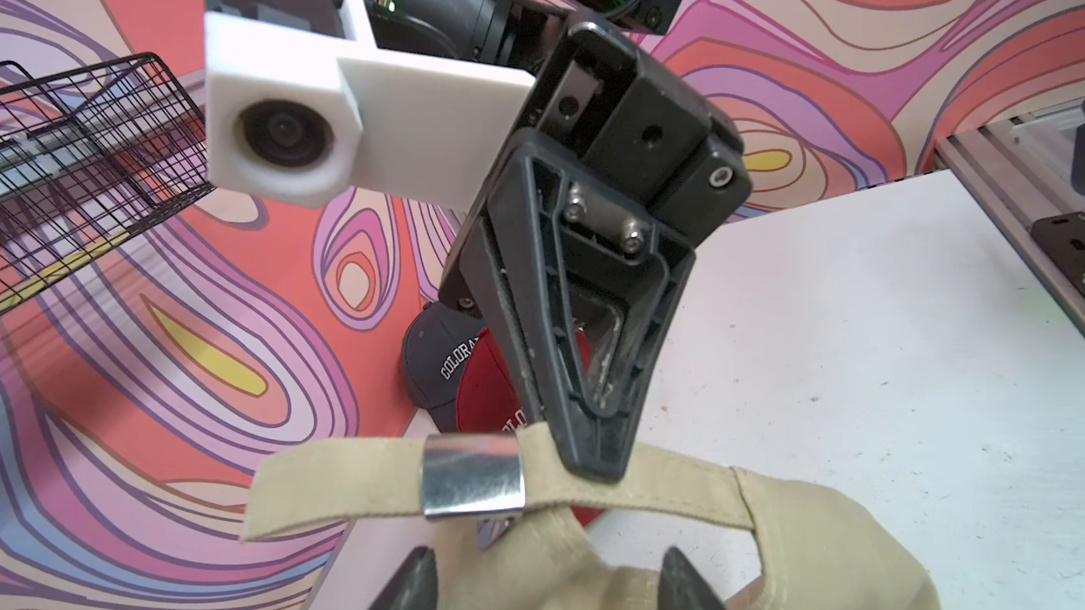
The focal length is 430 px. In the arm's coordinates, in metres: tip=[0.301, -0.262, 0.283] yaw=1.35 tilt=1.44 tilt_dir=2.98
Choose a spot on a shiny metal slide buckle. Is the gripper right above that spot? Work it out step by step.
Shiny metal slide buckle: at (473, 483)
Going straight down, the gripper lands at: (542, 571)
Offset right in the image ≈ -0.005 m
Offset up in the image ≈ 0.007 m
Image right, in the arm's axes = (cos(yaw), sin(yaw)) = (cos(1.35), sin(1.35)) = (0.219, 0.976)
Image up, in the arm's axes = (-sin(yaw), cos(yaw)) = (-0.976, 0.219)
Move = offset right * image right + offset up * image up = -0.005 * (0.219, 0.976) + 0.007 * (-0.976, 0.219) = (-0.008, -0.003) m
Target = tip + move = (0.301, -0.262) + (-0.008, -0.003) = (0.293, -0.265) m
Length of the move = sqrt((-0.008)^2 + (-0.003)^2) = 0.009 m
Lined up (within 0.02 m)? 0.009 < 0.02, so yes
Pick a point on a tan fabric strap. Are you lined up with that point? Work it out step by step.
Tan fabric strap: at (336, 483)
Going straight down, the gripper lands at: (542, 571)
Offset right in the image ≈ -0.029 m
Offset up in the image ≈ 0.006 m
Image right, in the arm's axes = (cos(yaw), sin(yaw)) = (cos(1.35), sin(1.35)) = (0.219, 0.976)
Image up, in the arm's axes = (-sin(yaw), cos(yaw)) = (-0.976, 0.219)
Move = offset right * image right + offset up * image up = -0.029 * (0.219, 0.976) + 0.006 * (-0.976, 0.219) = (-0.012, -0.027) m
Target = tip + move = (0.301, -0.262) + (-0.012, -0.027) = (0.289, -0.289) m
Length of the move = sqrt((-0.012)^2 + (-0.027)^2) = 0.030 m
Lined up (within 0.02 m)? 0.030 >= 0.02, so no
